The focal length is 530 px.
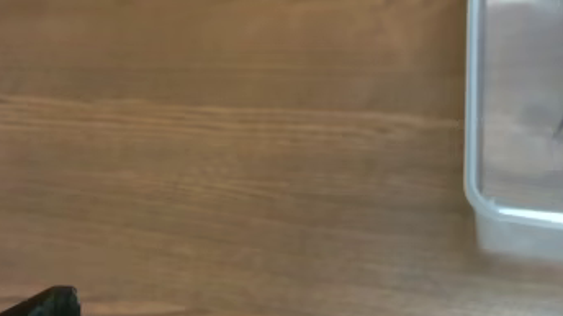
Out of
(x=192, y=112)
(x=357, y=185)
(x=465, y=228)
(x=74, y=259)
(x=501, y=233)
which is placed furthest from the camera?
(x=192, y=112)

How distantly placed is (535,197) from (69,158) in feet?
1.21

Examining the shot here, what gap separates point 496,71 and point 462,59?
0.097 ft

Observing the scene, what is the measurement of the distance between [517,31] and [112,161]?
1.134 ft

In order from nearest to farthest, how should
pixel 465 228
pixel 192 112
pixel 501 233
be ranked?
pixel 501 233, pixel 465 228, pixel 192 112

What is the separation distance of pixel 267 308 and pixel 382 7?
267mm

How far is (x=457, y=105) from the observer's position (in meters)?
0.39

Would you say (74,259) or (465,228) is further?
(74,259)

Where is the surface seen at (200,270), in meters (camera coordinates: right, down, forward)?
(-0.055, 0.078, 0.386)

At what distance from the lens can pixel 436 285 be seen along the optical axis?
33.6cm

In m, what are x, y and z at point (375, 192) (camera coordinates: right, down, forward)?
(0.068, 0.024, 0.377)

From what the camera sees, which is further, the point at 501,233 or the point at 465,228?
the point at 465,228

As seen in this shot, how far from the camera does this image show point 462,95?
1.289 feet

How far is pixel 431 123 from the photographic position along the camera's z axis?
38.9 cm

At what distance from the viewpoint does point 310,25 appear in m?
0.47

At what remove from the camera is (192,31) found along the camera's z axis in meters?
0.50

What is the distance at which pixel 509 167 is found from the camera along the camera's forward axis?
35.7cm

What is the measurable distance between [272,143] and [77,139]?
6.82 inches

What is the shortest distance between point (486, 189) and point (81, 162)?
0.32 m

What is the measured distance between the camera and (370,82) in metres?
0.42

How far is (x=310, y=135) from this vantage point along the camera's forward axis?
0.41 meters

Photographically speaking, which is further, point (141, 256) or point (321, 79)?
point (321, 79)

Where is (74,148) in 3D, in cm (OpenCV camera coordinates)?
(-17.2, -0.9, 46.9)
